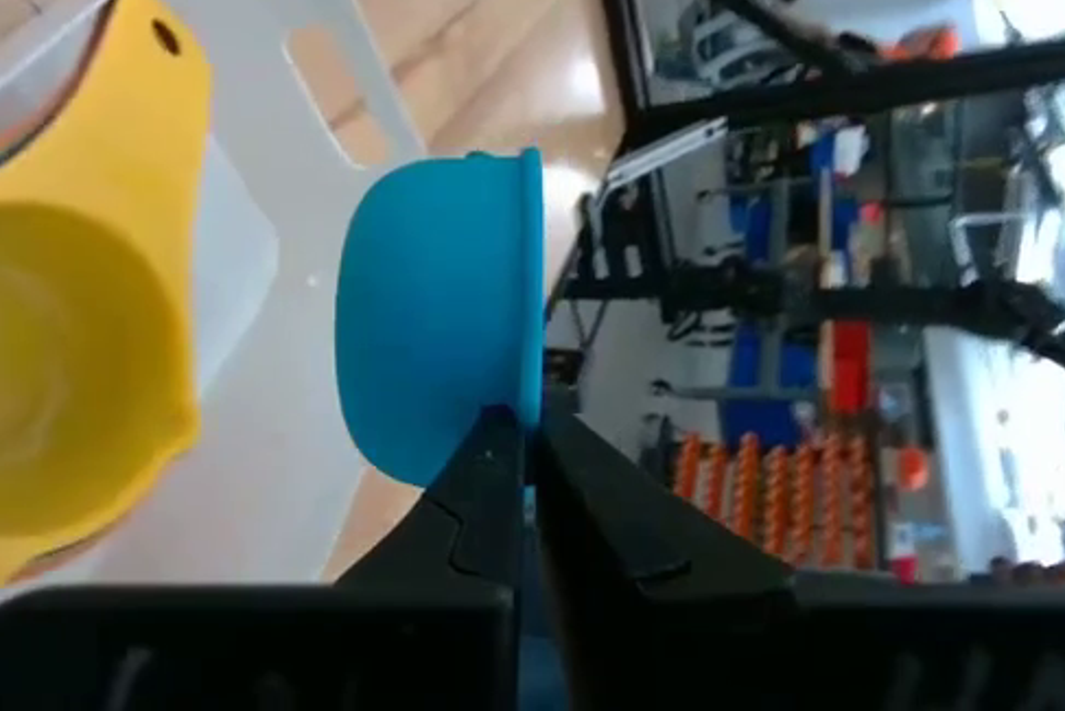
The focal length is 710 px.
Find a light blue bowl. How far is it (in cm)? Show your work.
Position in the image: (438, 307)
Edges: (337, 317), (543, 317)
Size in the image = 543 − 337 = 206 px
Real size ≈ 3.3 cm
Distance = focal length × real size / size in the image = 710 × 3.3 / 206 = 11.4 cm
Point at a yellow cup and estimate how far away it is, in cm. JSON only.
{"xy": [5, 392], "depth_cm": 17.7}
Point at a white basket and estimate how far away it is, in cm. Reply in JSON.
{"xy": [239, 521], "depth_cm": 27.5}
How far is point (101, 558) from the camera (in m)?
0.223
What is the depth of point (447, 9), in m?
0.434
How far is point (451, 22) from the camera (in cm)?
43.9
